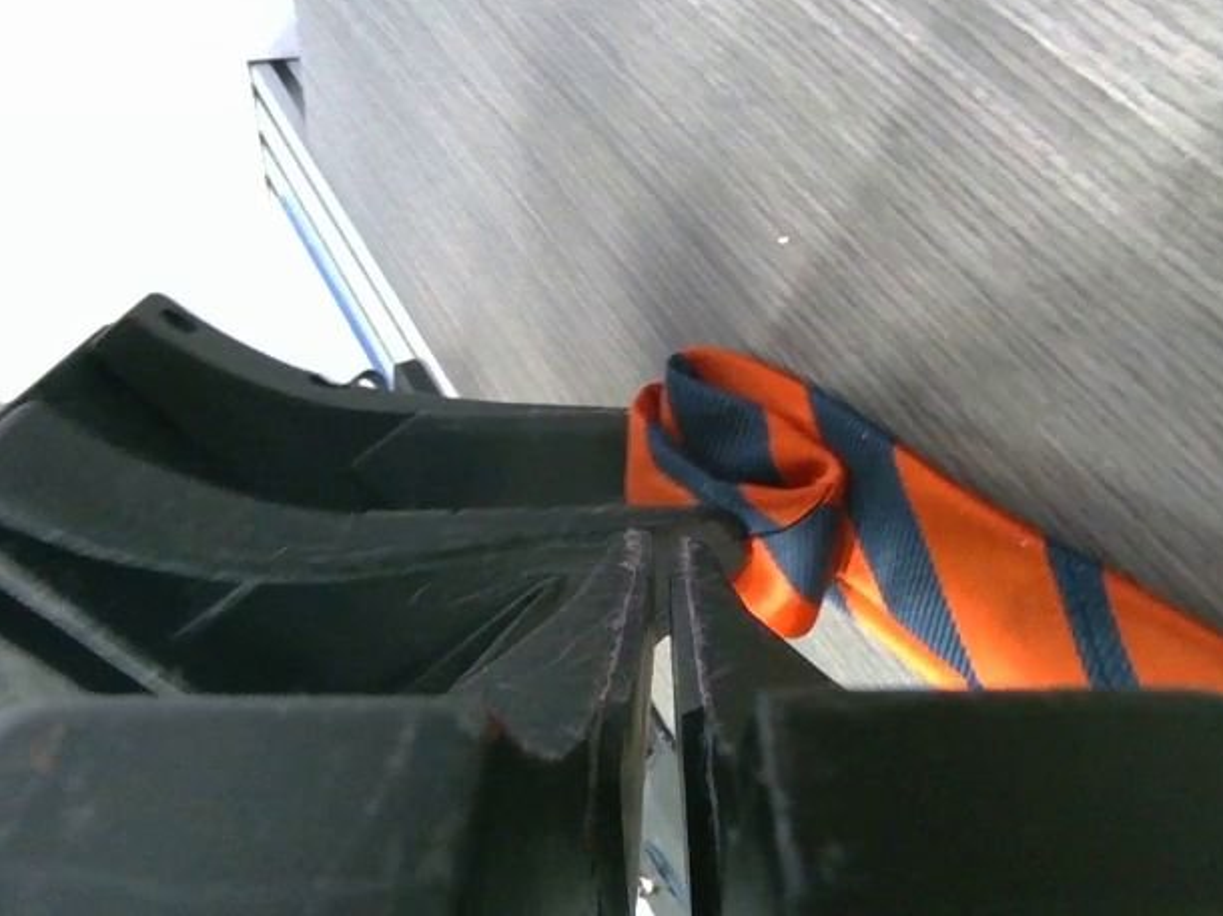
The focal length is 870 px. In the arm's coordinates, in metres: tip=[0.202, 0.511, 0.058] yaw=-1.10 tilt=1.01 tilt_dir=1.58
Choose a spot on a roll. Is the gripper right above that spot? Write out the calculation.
Roll: at (740, 458)
Going straight down, the gripper lands at: (748, 515)
Error right in the image ~ -0.012 m
Error up in the image ~ 0.004 m
Image right, in the arm's axes = (cos(yaw), sin(yaw)) = (cos(-1.10), sin(-1.10)) = (0.454, -0.891)
Image up, in the arm's axes = (-sin(yaw), cos(yaw)) = (0.891, 0.454)
Move = error right * image right + error up * image up = -0.012 * (0.454, -0.891) + 0.004 * (0.891, 0.454) = (-0.002, 0.013) m
New position = tip + move = (0.202, 0.511) + (-0.002, 0.013) = (0.200, 0.524) m
Distance to move = sqrt((-0.002)**2 + 0.013**2) = 0.013 m
Lined up (within 0.02 m)? 0.013 < 0.02, so yes
